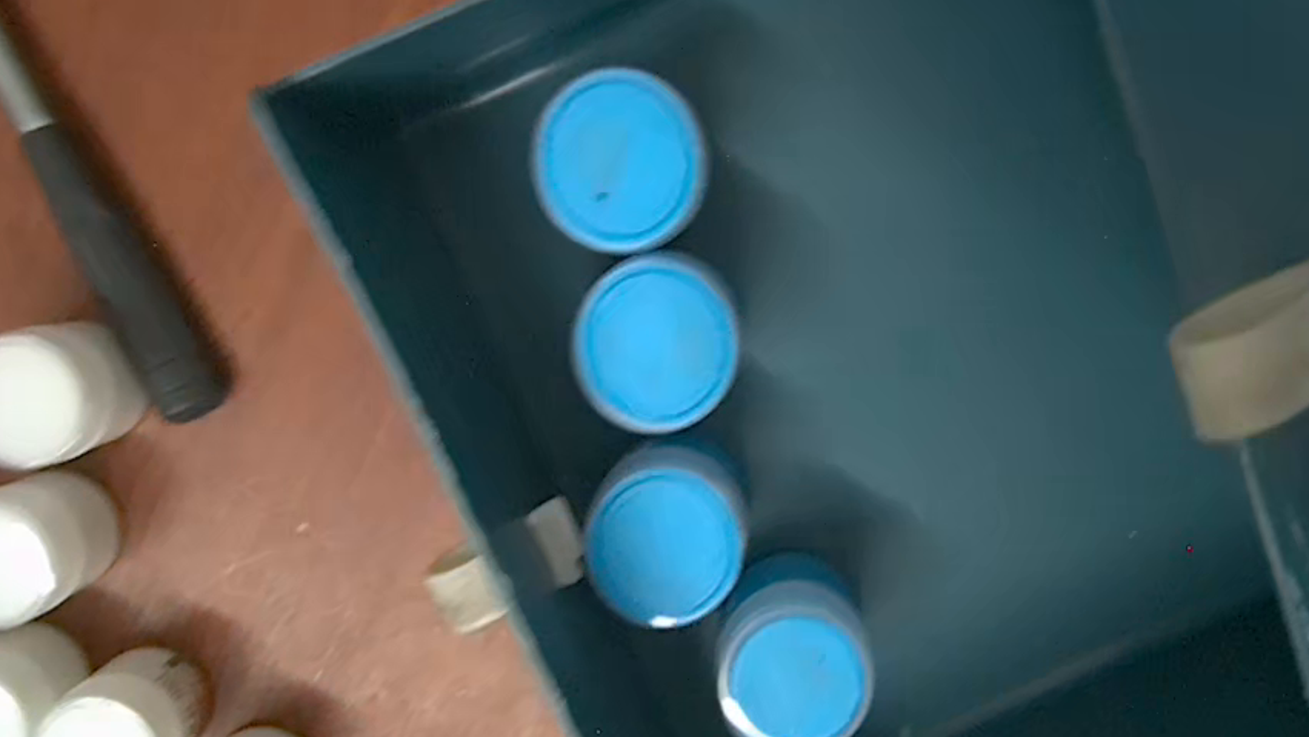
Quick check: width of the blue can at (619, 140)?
about 3.4cm
